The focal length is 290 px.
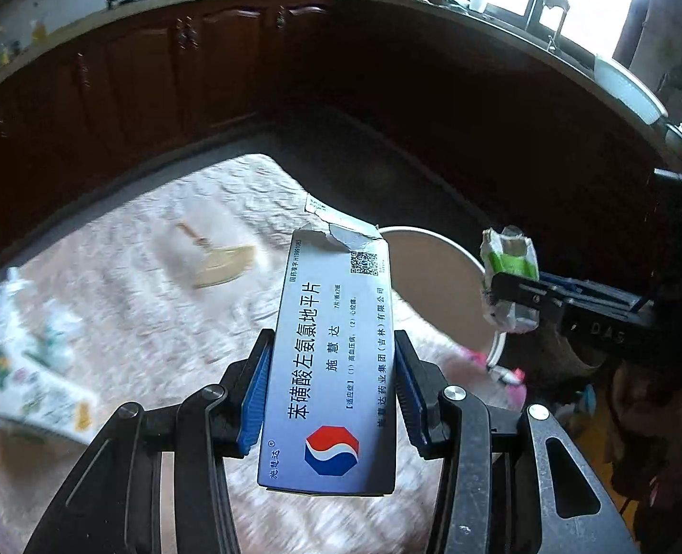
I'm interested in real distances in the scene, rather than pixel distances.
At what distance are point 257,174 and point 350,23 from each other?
1.342 meters

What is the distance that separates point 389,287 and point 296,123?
1.620 m

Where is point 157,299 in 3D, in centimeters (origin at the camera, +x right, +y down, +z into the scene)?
(-17.5, 2.3, 24.3)

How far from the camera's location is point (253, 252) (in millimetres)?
288

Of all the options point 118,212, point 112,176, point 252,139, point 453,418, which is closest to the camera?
point 453,418

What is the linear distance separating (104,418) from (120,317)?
3.99 inches

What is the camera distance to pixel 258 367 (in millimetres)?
92

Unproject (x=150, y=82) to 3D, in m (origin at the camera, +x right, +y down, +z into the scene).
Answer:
(-0.733, -0.751, 0.776)

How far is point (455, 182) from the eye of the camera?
122.0cm

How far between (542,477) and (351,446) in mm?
60

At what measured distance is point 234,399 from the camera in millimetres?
75

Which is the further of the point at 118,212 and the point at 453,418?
the point at 118,212

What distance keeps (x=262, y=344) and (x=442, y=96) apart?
1281mm

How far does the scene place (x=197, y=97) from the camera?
0.981 m

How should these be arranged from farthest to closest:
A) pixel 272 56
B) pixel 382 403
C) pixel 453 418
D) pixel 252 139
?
pixel 252 139 → pixel 272 56 → pixel 382 403 → pixel 453 418

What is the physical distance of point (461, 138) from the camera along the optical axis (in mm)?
1071

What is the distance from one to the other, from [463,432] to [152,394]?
0.776 ft

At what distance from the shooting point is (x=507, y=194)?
103.9cm

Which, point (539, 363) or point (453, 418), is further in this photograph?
point (539, 363)

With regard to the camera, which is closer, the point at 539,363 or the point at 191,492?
the point at 191,492

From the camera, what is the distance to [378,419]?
0.090 m

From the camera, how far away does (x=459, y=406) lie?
0.071m

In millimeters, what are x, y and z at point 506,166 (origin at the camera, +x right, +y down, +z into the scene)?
(660, -430, 976)
